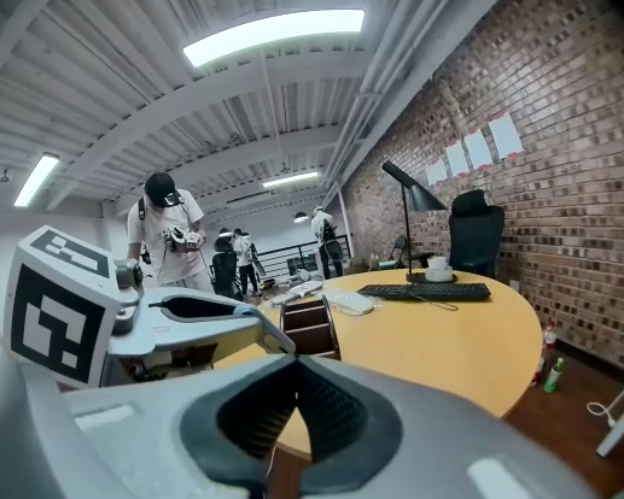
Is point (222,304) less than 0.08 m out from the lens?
nope
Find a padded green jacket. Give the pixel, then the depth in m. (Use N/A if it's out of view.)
N/A
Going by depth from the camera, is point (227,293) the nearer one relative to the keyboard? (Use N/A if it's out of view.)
nope
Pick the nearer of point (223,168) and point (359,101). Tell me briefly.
Of point (223,168) and point (359,101), the lower depth value goes to point (359,101).
